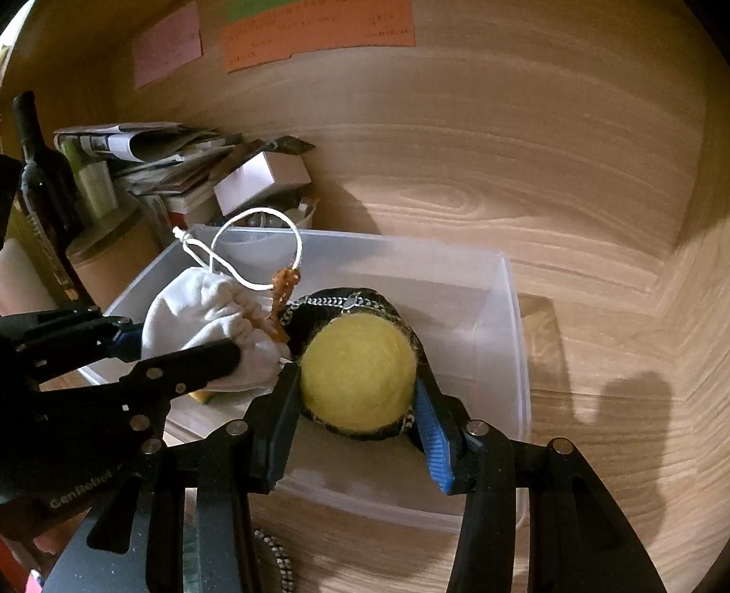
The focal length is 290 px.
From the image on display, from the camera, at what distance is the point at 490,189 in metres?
0.248

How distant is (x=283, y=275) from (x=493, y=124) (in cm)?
21.7

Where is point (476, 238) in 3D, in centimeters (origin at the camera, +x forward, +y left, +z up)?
(28.6, -11.5, 6.0)

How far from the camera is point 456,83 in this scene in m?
0.191

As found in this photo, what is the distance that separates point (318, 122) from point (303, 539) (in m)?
0.334

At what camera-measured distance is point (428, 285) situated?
0.205 m

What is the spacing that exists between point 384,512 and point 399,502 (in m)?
0.010

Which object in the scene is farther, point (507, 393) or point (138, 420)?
point (507, 393)

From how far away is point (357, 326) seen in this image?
0.112 metres

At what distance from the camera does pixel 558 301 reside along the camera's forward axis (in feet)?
0.786

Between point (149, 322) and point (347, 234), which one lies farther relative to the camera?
point (347, 234)

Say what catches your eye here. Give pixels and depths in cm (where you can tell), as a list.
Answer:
- orange string (285, 290)
- yellow felt ball (359, 371): 10.2 cm
- checkered strap (353, 301): 18.1 cm
- dark bottle (42, 174)

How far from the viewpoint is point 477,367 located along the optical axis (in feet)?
0.634

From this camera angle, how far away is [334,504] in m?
0.134

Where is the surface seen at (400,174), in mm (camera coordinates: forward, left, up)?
(268, -35, 118)

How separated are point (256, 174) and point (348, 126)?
0.098 m

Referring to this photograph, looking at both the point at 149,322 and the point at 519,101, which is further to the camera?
the point at 519,101

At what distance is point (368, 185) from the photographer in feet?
0.935
